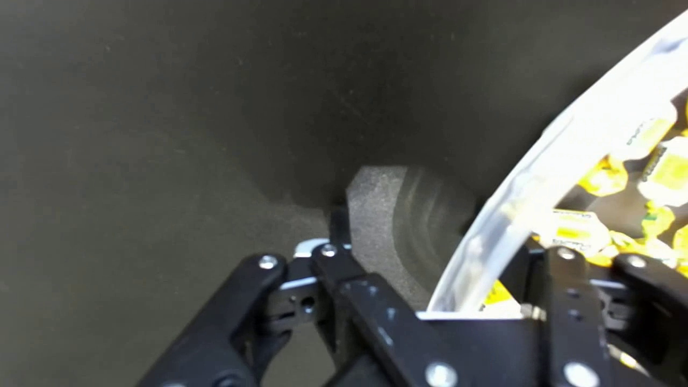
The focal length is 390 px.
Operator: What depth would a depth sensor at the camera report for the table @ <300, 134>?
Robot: 16 cm
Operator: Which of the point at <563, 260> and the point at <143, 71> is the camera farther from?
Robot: the point at <143, 71>
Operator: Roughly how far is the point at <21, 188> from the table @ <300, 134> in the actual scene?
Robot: 12 cm
